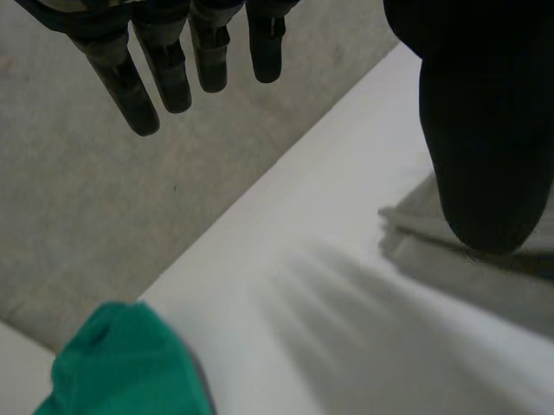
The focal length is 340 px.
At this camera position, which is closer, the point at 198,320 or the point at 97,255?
the point at 198,320

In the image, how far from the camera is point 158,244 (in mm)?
639

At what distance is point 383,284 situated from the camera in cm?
25.5

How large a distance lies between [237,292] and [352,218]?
0.157 metres

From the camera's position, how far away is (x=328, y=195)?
41.7 centimetres

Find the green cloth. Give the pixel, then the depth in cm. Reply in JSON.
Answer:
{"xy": [122, 364], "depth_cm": 28.7}

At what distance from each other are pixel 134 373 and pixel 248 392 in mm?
98

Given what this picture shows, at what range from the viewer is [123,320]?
1.165 feet

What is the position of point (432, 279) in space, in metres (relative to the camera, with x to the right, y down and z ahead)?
(0.105, 0.047, 0.230)

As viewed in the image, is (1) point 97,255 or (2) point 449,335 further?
(1) point 97,255

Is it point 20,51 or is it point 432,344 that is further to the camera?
point 20,51

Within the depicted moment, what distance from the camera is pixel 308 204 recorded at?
17.17 inches

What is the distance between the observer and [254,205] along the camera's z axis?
1.903ft

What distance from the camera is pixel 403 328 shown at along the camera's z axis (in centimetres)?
21.7

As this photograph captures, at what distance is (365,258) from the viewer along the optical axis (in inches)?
11.42

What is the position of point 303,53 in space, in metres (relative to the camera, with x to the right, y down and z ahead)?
(0.050, -0.310, 0.667)

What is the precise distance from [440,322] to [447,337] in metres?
0.011

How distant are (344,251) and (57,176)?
501 millimetres
